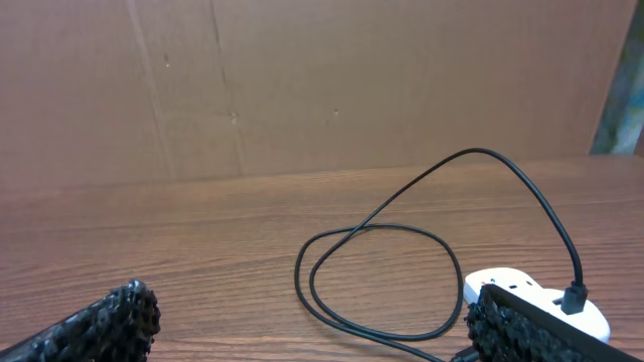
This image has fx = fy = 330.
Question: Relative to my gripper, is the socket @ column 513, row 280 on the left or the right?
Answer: right

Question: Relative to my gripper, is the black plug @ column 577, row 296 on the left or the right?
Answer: right

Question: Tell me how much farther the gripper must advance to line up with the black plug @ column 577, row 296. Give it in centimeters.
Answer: 10.5

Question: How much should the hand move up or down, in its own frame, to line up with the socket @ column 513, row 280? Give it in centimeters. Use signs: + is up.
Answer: -14.3

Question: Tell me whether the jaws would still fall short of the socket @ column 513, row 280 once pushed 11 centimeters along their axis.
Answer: yes

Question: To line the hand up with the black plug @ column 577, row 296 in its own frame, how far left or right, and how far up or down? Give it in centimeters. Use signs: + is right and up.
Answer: [18.4, -10.1]

